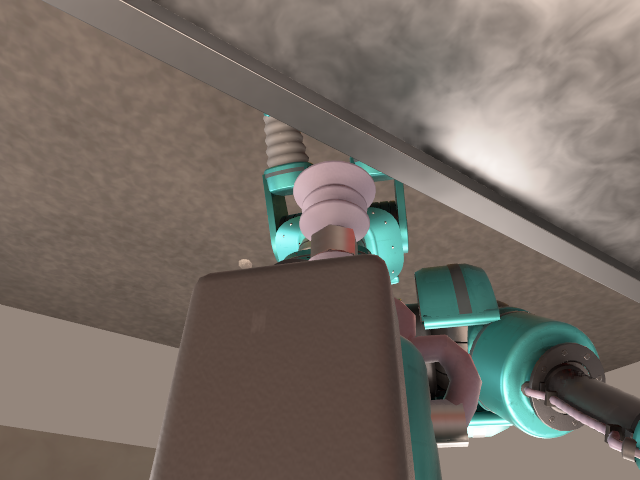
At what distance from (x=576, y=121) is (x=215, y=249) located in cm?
185.8

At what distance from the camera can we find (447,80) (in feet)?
1.56

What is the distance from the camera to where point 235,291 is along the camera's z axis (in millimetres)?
68

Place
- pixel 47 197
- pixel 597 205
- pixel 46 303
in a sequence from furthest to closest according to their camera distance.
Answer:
pixel 46 303 → pixel 47 197 → pixel 597 205

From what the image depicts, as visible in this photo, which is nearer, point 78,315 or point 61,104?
point 61,104

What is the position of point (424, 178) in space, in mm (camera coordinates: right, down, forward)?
(131, -77, 555)

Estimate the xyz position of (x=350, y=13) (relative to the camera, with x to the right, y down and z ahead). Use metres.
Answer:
(0.029, -0.216, 0.422)

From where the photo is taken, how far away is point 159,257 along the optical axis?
2238mm

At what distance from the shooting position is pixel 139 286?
245.8cm

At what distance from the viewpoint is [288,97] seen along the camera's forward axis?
1.532ft

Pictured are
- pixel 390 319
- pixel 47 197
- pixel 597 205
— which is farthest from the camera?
pixel 47 197

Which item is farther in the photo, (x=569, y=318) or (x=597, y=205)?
(x=569, y=318)

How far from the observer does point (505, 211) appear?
0.60 metres

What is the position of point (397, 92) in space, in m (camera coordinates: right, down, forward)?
(0.085, -0.162, 0.488)

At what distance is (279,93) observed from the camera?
1.521 feet

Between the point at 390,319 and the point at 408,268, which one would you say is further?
the point at 408,268

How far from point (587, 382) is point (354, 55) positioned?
360mm

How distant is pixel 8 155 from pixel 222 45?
1.70 metres

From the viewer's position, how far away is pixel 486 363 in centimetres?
39.6

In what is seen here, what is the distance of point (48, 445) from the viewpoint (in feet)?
15.76

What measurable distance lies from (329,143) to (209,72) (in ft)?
0.49

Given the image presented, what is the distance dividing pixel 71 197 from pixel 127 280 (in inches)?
25.58

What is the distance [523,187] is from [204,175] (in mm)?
1412
